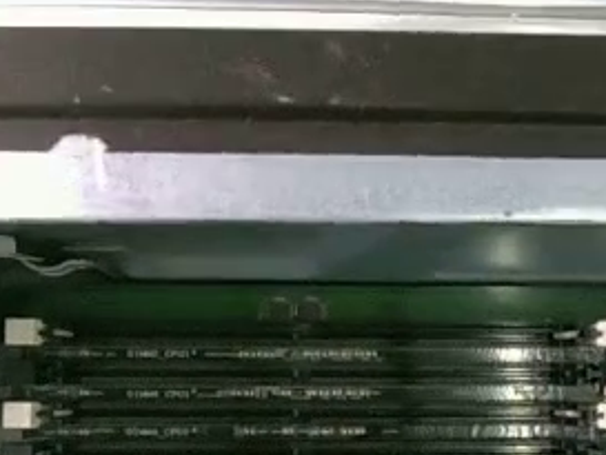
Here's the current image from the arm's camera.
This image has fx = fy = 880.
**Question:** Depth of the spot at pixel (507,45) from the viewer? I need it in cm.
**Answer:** 8.9cm.

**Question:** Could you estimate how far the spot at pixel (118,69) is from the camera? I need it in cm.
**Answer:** 8.4cm.

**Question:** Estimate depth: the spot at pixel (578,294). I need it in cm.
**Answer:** 24.1cm.

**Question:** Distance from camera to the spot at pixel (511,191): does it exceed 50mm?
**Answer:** Yes.

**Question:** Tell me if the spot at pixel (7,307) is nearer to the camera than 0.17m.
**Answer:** No.

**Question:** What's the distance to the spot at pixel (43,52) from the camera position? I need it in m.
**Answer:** 0.083m.

